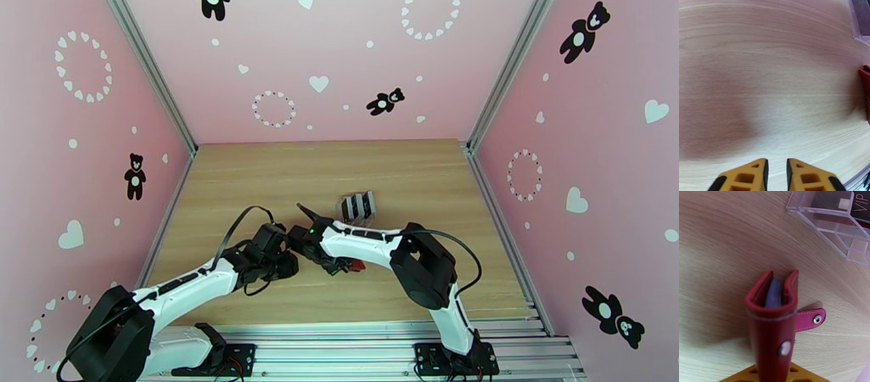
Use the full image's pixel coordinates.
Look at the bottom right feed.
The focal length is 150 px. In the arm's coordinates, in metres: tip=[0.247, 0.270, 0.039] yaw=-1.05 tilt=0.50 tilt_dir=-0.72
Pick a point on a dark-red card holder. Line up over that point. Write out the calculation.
Dark-red card holder: at (774, 339)
Where the gripper would land: (754, 341)
Gap right in the image ≈ -0.016 m, after correcting for the viewing angle (in raw pixels, the point is right of the landing spot)
Gap up in the image ≈ 0.046 m
Image right, in the arm's axes = (cos(yaw), sin(yaw)) = (cos(-1.05), sin(-1.05)) = (0.498, -0.867)
Image up, in the arm's axes = (-sin(yaw), cos(yaw)) = (0.867, 0.498)
Move = gap right × image right + gap up × image up = -0.016 × (0.498, -0.867) + 0.046 × (0.867, 0.498) = (0.032, 0.037) m
Target = tip + move = (0.247, 0.270) + (0.032, 0.037) = (0.279, 0.307) m
Distance to move = √(0.032² + 0.037²) = 0.049 m
Lined up to begin with (within 0.02 m)? 0.049 ≥ 0.02, so no
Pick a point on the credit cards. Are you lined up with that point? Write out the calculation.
Credit cards: at (867, 204)
Where the gripper would land: (754, 341)
Gap right in the image ≈ 0.066 m
Gap up in the image ≈ 0.114 m
Image right, in the arm's axes = (cos(yaw), sin(yaw)) = (cos(-1.05), sin(-1.05)) = (0.498, -0.867)
Image up, in the arm's axes = (-sin(yaw), cos(yaw)) = (0.867, 0.498)
Move = gap right × image right + gap up × image up = 0.066 × (0.498, -0.867) + 0.114 × (0.867, 0.498) = (0.132, 0.000) m
Target = tip + move = (0.247, 0.270) + (0.132, 0.000) = (0.379, 0.270) m
Distance to move = √(0.132² + 0.000²) = 0.132 m
Lined up (within 0.02 m)? 0.132 ≥ 0.02, so no
